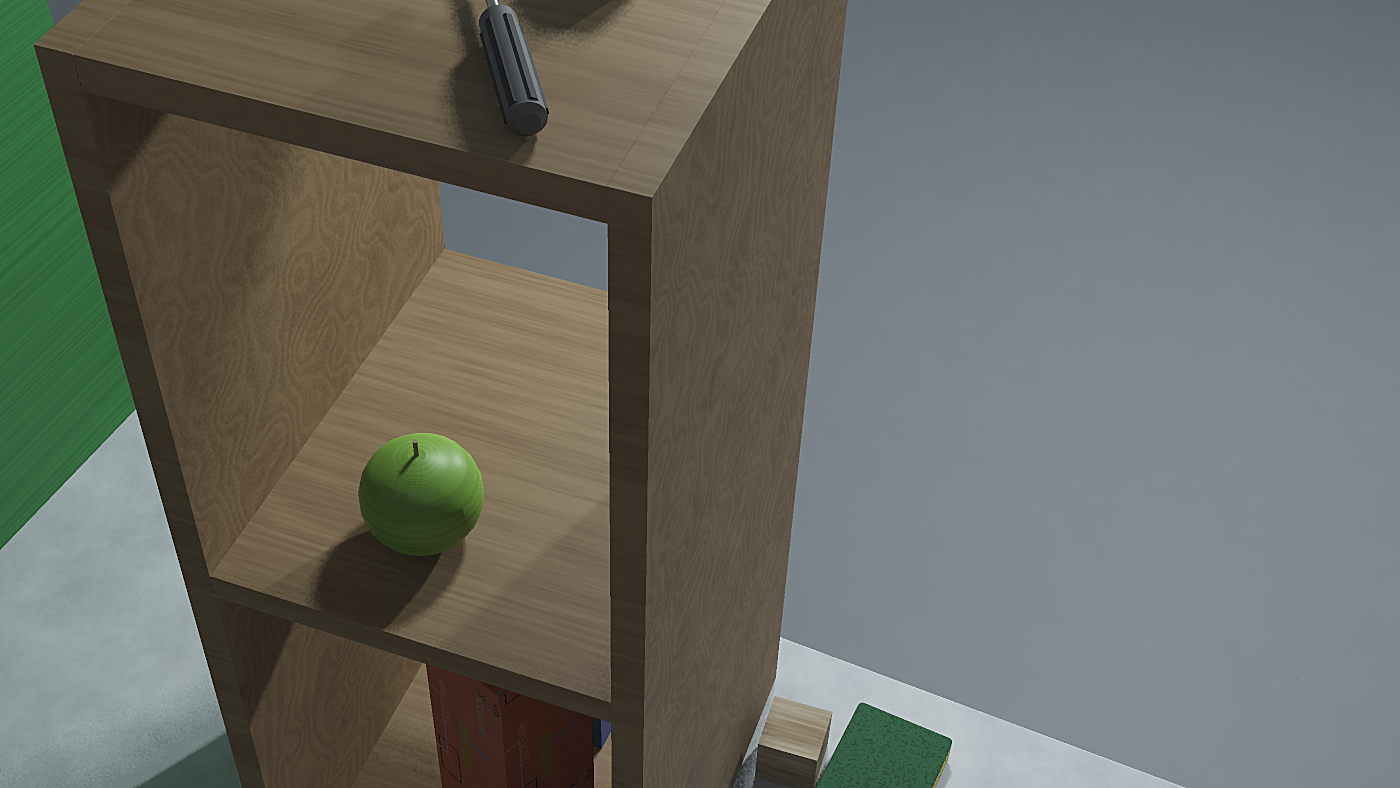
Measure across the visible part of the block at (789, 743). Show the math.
Actual size ≈ 4.4 cm
Edge pixels: (761, 735), (824, 753)
Size in pixels = √((824 − 761)² + (753 − 735)²) = 66 px
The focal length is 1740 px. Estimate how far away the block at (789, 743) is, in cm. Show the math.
Distance from the camera = focal length × actual size ÷ size in pixels = 1740 × 4.4 ÷ 66 = 116.0 cm
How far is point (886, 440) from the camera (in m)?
2.60
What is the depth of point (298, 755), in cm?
106.3
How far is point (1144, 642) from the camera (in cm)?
235.2
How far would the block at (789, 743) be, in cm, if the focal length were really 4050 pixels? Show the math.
Distance from the camera = focal length × actual size ÷ size in pixels = 4050 × 4.4 ÷ 66 = 270.0 cm
